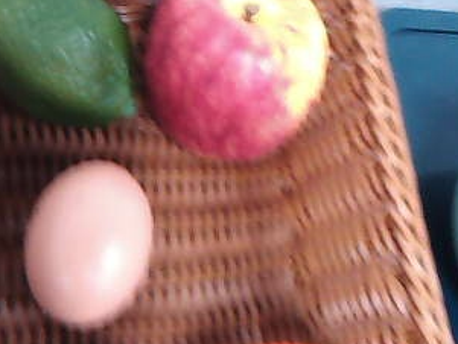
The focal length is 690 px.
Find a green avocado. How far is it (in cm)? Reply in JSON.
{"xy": [25, 22], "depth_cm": 24.4}
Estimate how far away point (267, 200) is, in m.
0.31
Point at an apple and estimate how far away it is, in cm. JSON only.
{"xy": [238, 38], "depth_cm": 24.8}
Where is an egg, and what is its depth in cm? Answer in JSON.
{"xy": [89, 227], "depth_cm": 24.1}
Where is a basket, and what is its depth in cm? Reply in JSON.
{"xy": [298, 244], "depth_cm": 30.8}
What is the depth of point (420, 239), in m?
0.27
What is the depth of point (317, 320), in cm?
29.6
